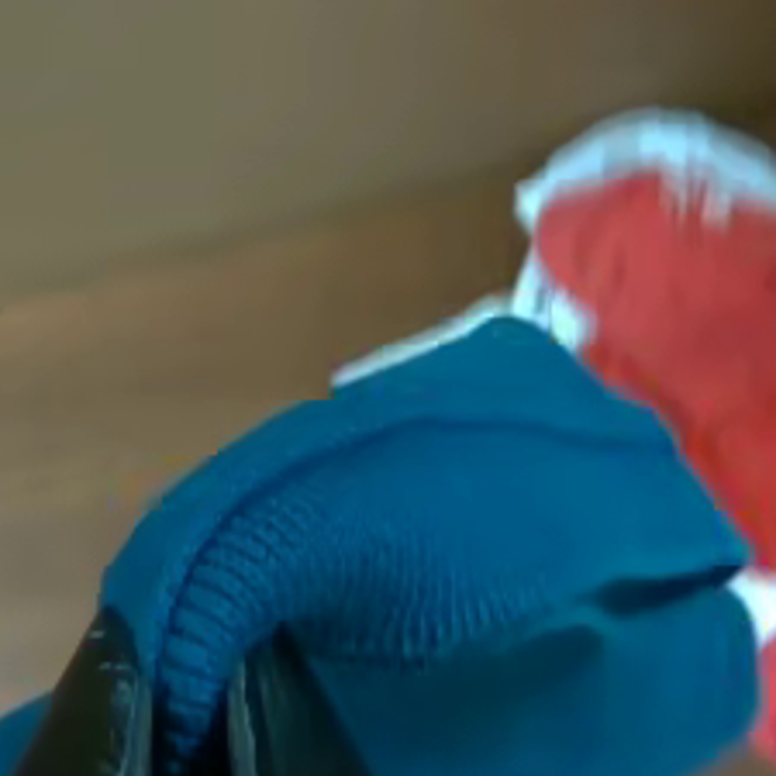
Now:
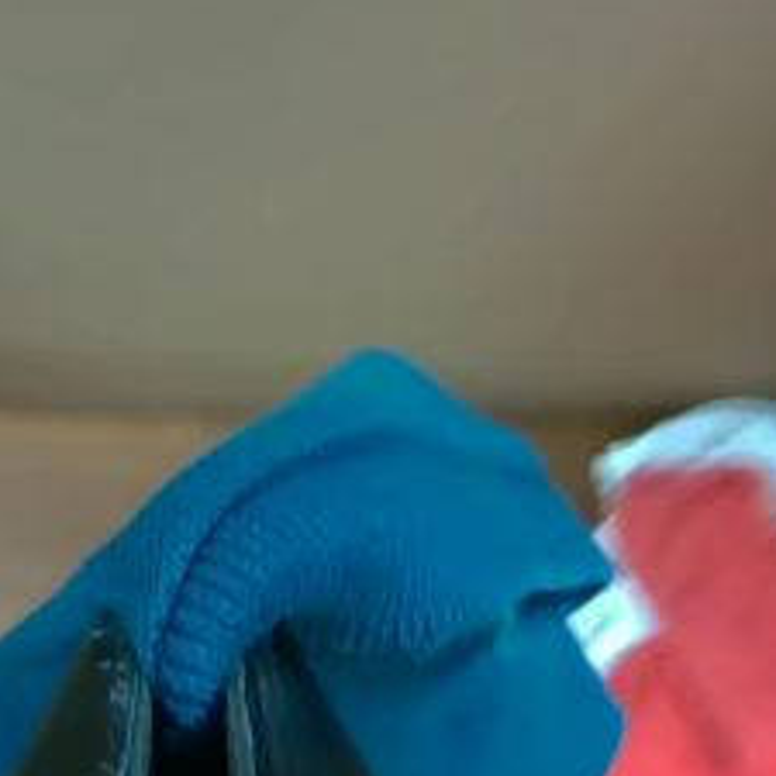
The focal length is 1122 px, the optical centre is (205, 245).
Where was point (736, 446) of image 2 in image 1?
[631, 155]
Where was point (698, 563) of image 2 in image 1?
[618, 263]
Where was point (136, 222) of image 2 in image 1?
[27, 80]
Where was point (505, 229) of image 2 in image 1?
out of view
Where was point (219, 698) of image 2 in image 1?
on the gripper
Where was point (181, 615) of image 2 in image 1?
on the gripper
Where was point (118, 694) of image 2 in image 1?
on the gripper
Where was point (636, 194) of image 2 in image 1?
out of view
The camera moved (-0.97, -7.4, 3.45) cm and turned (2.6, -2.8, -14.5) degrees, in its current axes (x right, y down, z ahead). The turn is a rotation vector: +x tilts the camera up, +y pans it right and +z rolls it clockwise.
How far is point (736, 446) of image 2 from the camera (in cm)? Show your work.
In image 1: (631, 155)
Lens distortion: small
Without the rotation = (631, 155) rotated by (-2.6, 2.8, 14.5) degrees = (697, 323)
Shift in y = 323 - 446 = -123 px
Pixels from centre = 323 - 245 = 78 px
Depth = (focal length * move down - pixels from centre * move ahead) / shift = (1122 * (-7.4) - 78 * 3.45) / (-123) = (-8302.8 - 269.1) / (-123) = -8571.9 / (-123) = 69.7 cm
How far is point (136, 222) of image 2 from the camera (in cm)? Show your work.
In image 1: (27, 80)
Lens distortion: small
Without the rotation = (27, 80) rotated by (-2.6, 2.8, 14.5) degrees = (123, 100)
Shift in y = 100 - 222 = -122 px
Pixels from centre = 100 - 245 = -145 px
Depth = (focal length * move down - pixels from centre * move ahead) / shift = (1122 * (-7.4) - (-145) * 3.45) / (-122) = (-8302.8 - (-500.25)) / (-122) = -7802.55 / (-122) = 64.0 cm
